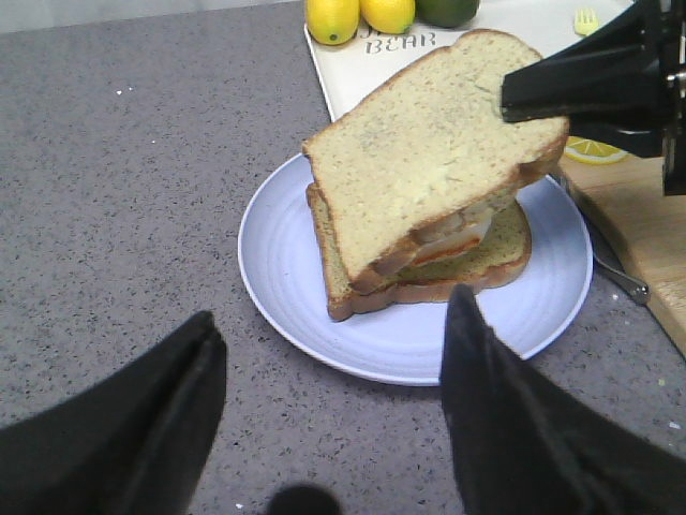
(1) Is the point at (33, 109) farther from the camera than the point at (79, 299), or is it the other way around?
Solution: The point at (33, 109).
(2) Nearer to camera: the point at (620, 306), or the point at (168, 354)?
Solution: The point at (168, 354), by the look of it.
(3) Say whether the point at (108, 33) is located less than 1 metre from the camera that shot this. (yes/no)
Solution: yes
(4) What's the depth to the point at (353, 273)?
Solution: 0.299 metres or so.
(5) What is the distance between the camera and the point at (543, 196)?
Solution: It's 0.372 metres away.
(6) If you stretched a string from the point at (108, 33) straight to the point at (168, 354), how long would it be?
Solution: It comes to 0.658 metres.
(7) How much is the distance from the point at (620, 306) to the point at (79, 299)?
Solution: 0.350 metres or so.
